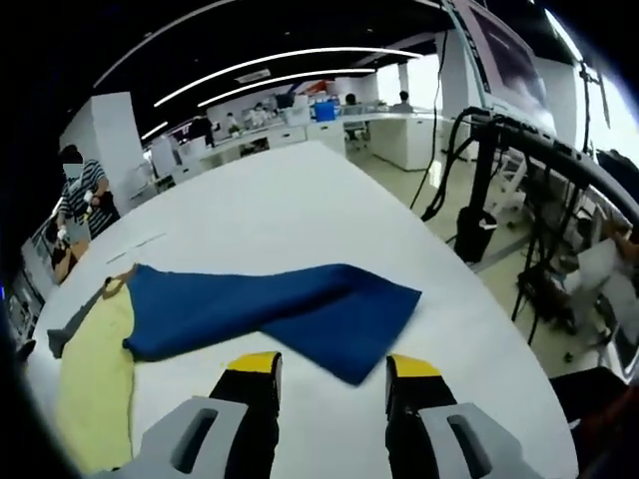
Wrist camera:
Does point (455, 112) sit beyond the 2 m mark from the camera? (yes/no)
yes
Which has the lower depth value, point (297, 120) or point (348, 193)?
point (348, 193)
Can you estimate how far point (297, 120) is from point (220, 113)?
around 4.69 m
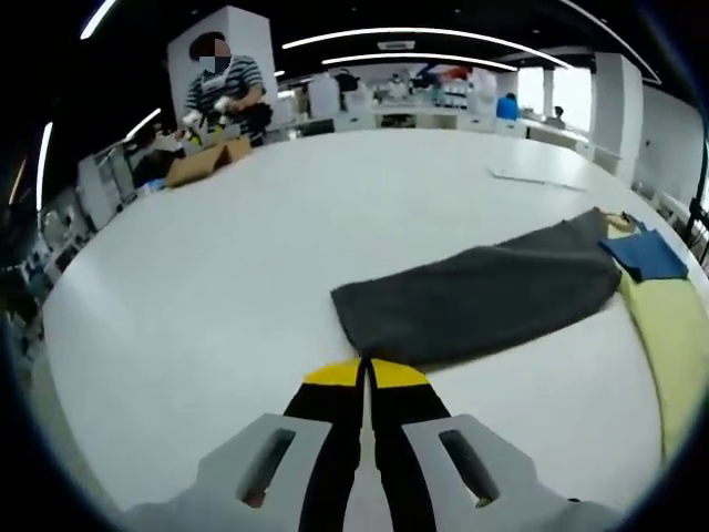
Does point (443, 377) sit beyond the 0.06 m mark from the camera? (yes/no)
yes
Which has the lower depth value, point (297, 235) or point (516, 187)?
point (297, 235)
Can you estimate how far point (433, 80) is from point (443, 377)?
around 6.64 m
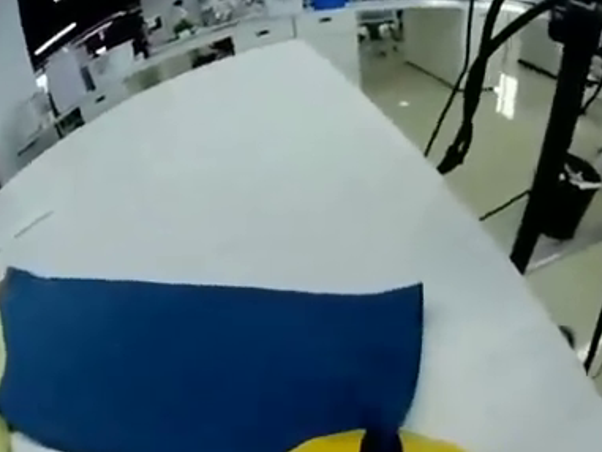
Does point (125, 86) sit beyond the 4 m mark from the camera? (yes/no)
no
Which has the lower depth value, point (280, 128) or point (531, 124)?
point (280, 128)
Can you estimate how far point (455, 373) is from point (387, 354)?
around 0.03 m
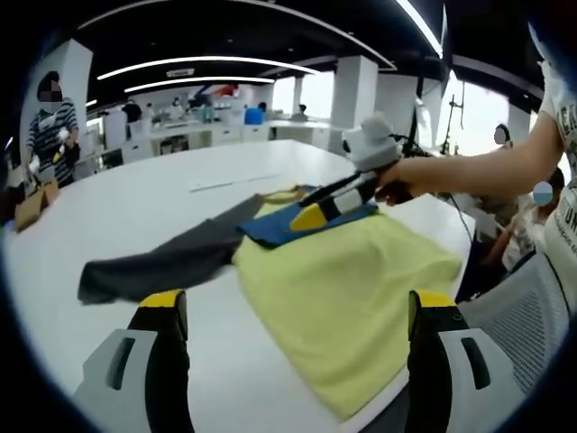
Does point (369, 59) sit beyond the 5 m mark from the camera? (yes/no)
no
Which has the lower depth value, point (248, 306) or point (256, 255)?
point (248, 306)
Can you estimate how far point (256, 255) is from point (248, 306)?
around 0.09 m
